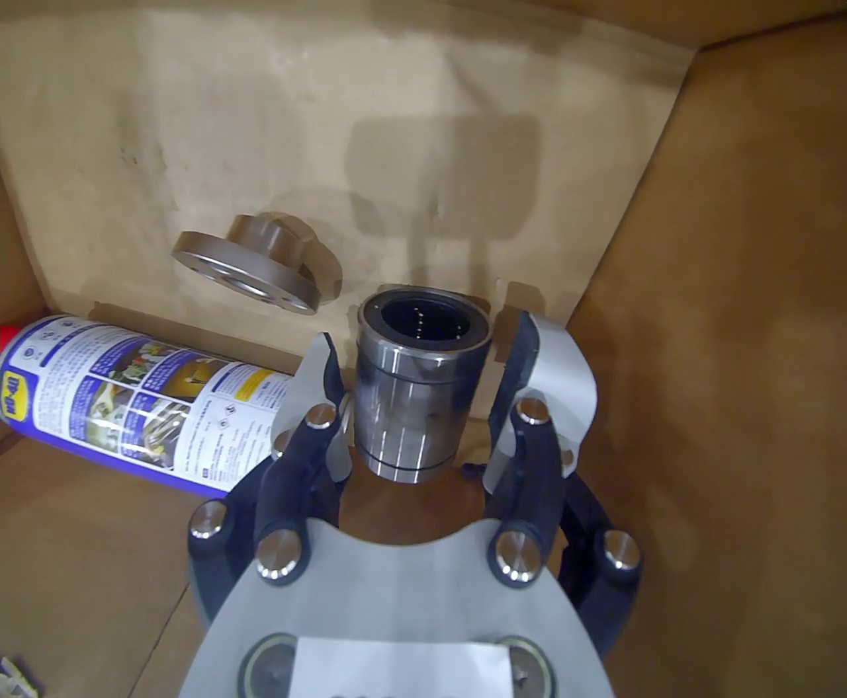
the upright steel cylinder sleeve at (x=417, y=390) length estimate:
7.9 centimeters
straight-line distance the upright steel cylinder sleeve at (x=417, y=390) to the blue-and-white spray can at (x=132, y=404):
11.8 centimeters
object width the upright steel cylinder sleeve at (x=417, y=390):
4.4 centimeters
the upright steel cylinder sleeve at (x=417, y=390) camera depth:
10.6 centimeters
